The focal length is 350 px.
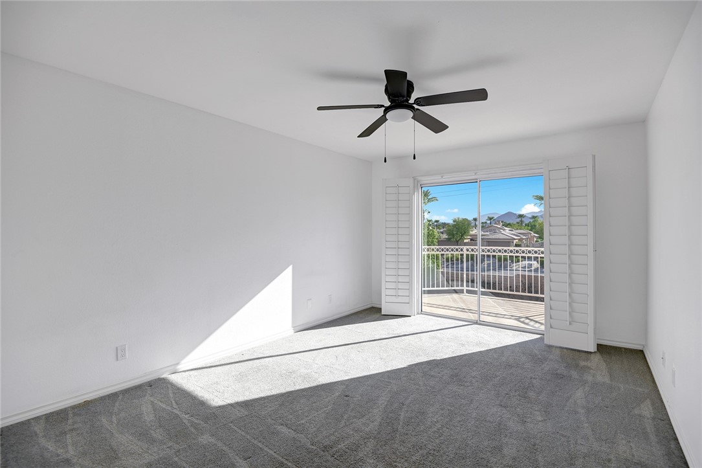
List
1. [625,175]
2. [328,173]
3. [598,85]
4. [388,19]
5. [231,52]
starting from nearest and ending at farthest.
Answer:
[388,19] < [231,52] < [598,85] < [625,175] < [328,173]

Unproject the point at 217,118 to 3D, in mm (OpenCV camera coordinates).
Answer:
(-1348, -1159, 3566)

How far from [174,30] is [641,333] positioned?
4.96m

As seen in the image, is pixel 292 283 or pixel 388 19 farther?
pixel 292 283

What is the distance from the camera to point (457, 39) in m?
2.17

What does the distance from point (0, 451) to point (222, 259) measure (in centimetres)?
199

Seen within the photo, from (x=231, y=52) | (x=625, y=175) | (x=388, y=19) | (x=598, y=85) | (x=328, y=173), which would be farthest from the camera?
(x=328, y=173)

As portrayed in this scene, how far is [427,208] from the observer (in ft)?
18.0

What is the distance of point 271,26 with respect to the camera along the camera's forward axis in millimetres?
2047

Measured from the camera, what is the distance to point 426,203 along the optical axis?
18.0ft

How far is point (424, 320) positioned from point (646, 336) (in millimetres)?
2427

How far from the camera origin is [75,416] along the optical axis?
243 centimetres

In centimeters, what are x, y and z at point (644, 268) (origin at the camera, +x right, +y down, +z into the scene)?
(307, 37, 371)

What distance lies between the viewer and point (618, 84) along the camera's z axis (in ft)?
9.21

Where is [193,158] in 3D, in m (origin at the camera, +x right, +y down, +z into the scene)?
(-1.50, -0.72, 3.37)

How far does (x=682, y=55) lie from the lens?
215 cm

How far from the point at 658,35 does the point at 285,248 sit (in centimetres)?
371

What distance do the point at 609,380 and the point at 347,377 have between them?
7.26 ft

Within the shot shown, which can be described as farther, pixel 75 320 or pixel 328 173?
pixel 328 173

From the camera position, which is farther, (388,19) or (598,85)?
(598,85)

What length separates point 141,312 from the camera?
2971 millimetres

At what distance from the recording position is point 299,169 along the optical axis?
4.54 meters

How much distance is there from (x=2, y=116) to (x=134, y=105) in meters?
0.85
